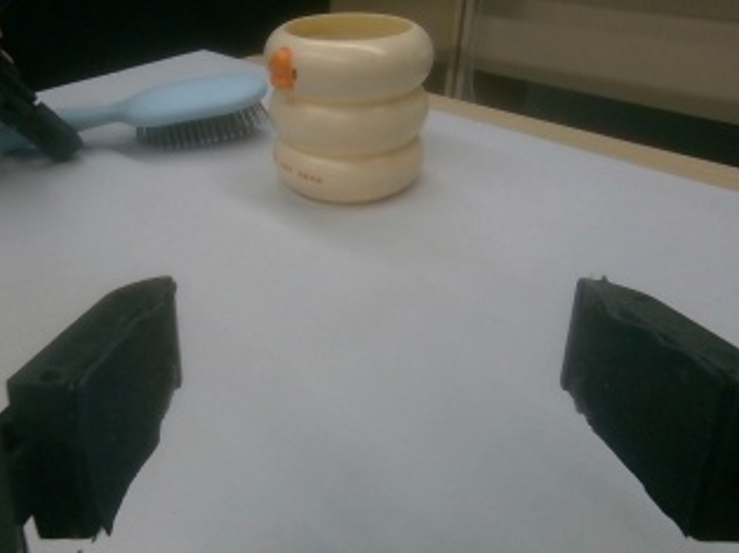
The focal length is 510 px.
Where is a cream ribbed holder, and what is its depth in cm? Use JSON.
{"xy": [349, 60], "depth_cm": 27.8}
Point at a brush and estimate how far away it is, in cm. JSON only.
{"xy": [203, 111], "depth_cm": 40.2}
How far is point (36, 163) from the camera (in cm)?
39.2
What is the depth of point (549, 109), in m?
1.73
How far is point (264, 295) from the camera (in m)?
0.26
